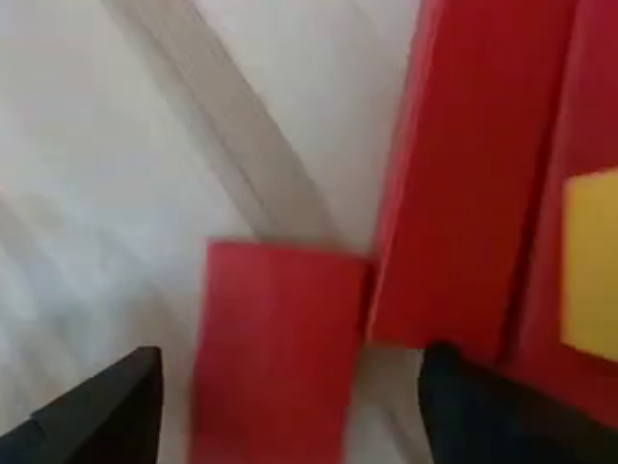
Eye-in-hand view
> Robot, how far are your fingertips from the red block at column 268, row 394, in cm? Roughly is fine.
about 1 cm
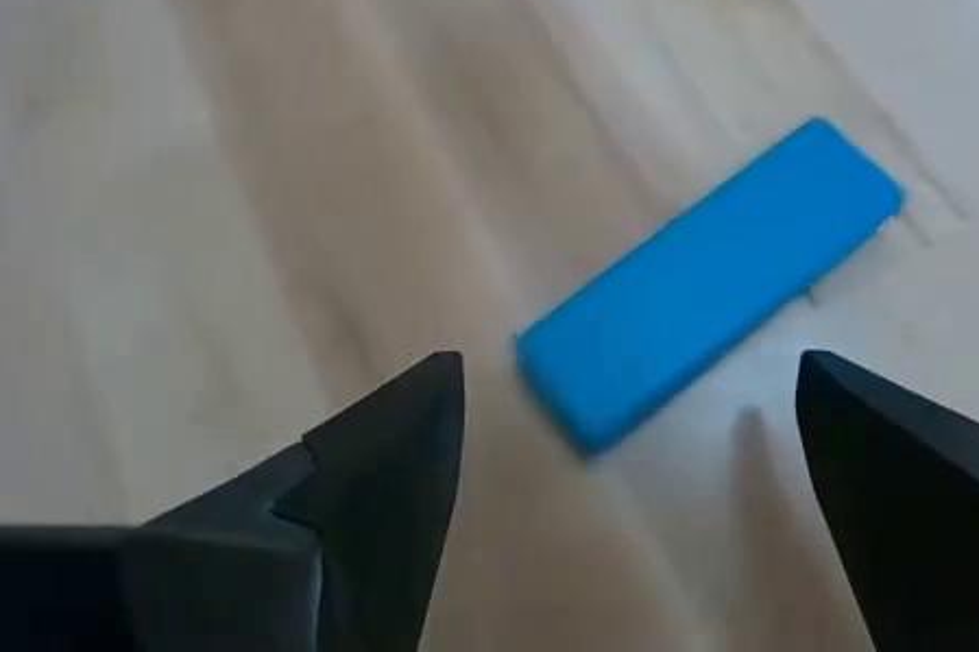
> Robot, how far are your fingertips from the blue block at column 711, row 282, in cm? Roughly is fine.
about 3 cm
